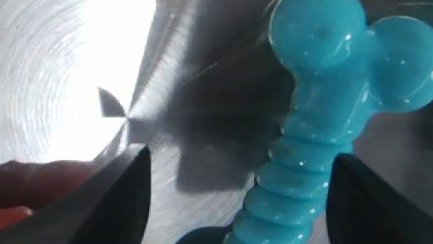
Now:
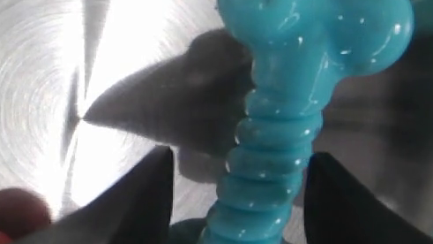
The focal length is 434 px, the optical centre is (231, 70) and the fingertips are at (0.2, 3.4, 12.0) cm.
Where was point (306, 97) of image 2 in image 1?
[341, 126]
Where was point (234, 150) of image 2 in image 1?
[267, 165]
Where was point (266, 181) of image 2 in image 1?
[294, 198]
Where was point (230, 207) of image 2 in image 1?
[257, 217]
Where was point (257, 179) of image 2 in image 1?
[285, 194]
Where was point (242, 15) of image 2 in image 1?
[293, 45]
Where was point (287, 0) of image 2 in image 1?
[337, 36]
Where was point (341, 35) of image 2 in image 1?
[382, 74]
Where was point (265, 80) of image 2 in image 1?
[305, 105]
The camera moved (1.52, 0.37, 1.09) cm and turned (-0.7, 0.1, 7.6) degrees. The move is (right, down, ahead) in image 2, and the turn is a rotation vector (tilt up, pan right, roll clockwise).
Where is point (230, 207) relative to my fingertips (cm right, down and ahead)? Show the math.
Match in image 1: (257, 217)
Lens distortion: small
Corrected for the turn = (257, 217) rotated by (0.7, -0.1, -7.6) degrees = (275, 206)
Shift in x = 275 − 230 = 45 px
Pixels from centre = 275 − 231 = 44 px
Depth = (focal length × move right − pixels from centre × move ahead) ÷ shift = (434 × 1.52 − 44 × 1.09) ÷ 45 = (659.68 − 47.96) ÷ 45 = 611.72 ÷ 45 = 13.6 cm
Right of the camera = (x − centre x) × depth ÷ focal length = (230 − 231) × 13.6 ÷ 434 = 0.0 cm
Down from the camera = (y − centre y) × depth ÷ focal length = (207 − 70) × 13.6 ÷ 434 = 4.3 cm
From the fingertips = (right, down, depth) − fingertips = (0.0, 4.3, 13.6) − (0.2, 3.4, 12.0) = (-0.2, 0.9, 1.6) cm
If I closed now, would that point be between the fingertips? maybe
